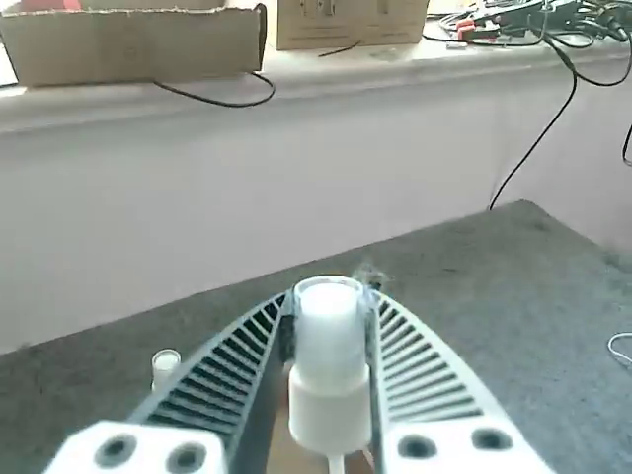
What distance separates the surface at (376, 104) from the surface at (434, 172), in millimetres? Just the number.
159
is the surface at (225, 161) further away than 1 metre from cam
no
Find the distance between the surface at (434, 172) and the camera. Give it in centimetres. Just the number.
63.0
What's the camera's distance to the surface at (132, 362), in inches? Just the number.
18.2
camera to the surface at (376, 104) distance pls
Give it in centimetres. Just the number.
52.2
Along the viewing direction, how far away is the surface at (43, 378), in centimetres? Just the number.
44.4
